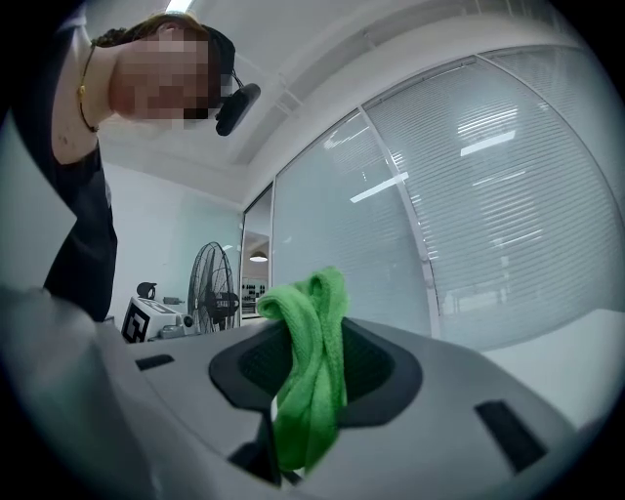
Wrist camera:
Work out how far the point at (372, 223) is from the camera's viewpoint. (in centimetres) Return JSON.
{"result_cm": 68.0}
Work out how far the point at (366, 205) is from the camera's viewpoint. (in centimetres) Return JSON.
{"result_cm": 71.3}
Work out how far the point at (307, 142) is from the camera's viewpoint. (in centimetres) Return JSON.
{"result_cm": 114.3}
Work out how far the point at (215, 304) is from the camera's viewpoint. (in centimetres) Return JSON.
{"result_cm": 70.6}
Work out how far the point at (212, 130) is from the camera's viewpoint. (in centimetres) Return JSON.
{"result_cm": 152.7}
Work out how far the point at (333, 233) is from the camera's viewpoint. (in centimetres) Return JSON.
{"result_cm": 82.3}
